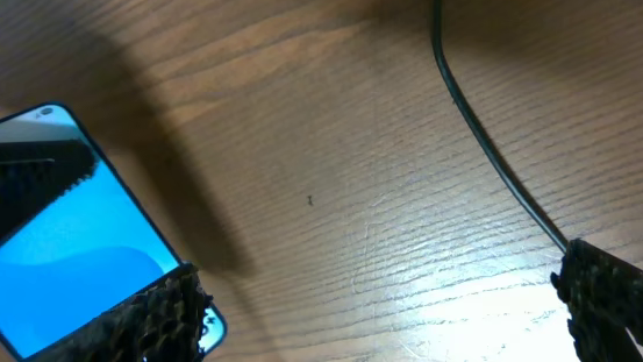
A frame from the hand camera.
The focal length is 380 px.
Give me the depth of the phone.
A) 11.9 inches
B) 7.7 inches
C) 4.9 inches
D) 18.6 inches
B
Which way is the phone, left or right of the gripper jaws?
A) right
B) left
B
